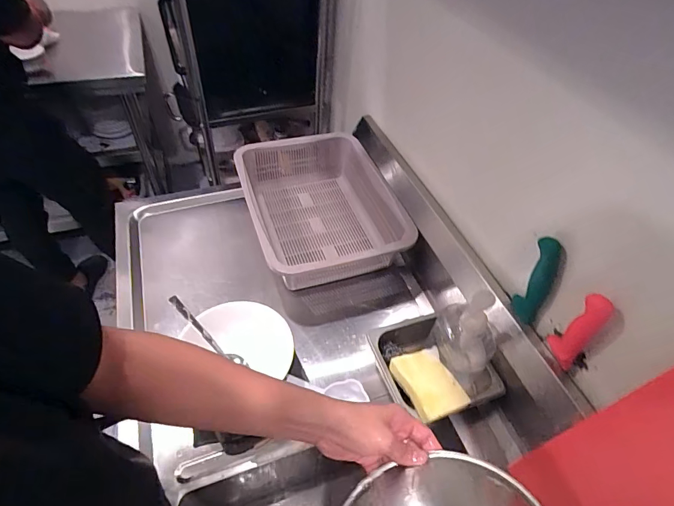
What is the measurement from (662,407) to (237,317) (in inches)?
21.50

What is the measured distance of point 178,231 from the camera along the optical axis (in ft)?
2.850

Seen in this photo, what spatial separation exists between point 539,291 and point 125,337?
19.92 inches

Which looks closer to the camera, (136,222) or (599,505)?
(599,505)

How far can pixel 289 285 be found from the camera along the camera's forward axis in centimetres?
75.2

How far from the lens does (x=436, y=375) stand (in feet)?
1.909

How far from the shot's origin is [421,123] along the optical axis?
112.5 cm

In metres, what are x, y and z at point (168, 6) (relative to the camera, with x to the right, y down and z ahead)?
(-0.415, -0.607, 0.999)

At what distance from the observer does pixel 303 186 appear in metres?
0.965

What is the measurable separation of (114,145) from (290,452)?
1.462 metres

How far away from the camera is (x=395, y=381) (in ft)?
1.943

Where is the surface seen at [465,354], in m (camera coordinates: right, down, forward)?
(0.188, 0.148, 0.596)

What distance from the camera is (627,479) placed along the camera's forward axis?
439mm

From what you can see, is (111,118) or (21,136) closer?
(21,136)

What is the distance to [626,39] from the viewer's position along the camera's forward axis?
0.966 meters

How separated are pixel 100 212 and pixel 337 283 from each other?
3.578 ft

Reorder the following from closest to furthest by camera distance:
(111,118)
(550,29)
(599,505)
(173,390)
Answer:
(173,390)
(599,505)
(550,29)
(111,118)

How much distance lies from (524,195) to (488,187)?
104mm

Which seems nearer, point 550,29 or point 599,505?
point 599,505

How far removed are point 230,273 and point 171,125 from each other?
1461 mm

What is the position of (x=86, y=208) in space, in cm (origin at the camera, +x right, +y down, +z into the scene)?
(-89.0, -15.7, 144.5)

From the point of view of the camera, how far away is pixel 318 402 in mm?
400

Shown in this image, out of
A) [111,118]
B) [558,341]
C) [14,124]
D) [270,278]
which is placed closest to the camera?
[558,341]
